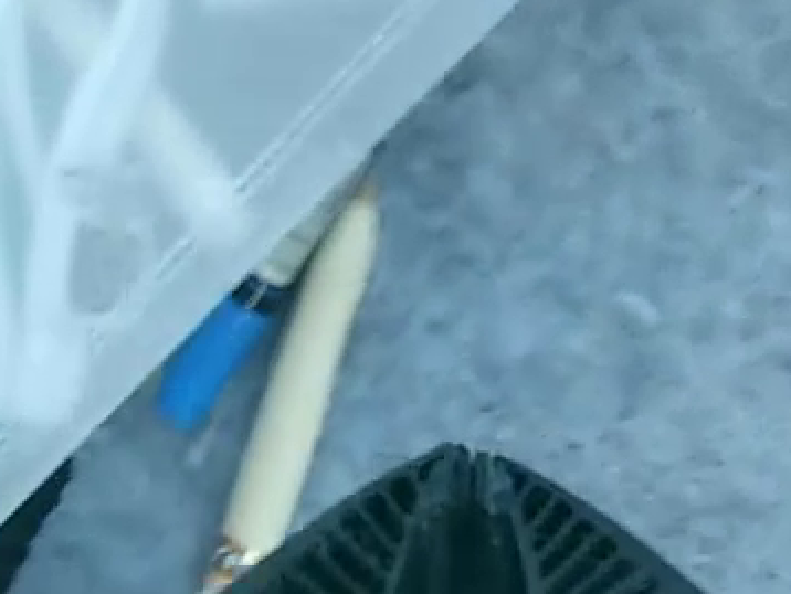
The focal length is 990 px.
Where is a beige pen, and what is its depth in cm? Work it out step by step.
Position in the image: (286, 427)
Opposite edges: (267, 387), (326, 406)
Size in the image = √((326 − 267)² + (406 − 387)²) = 62 px
True size ≈ 1.1 cm
Depth = focal length × true size ÷ size in the image = 990 × 1.1 ÷ 62 = 17.6 cm
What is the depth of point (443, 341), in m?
0.183
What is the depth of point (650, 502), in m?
0.183
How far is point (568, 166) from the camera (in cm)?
18.6
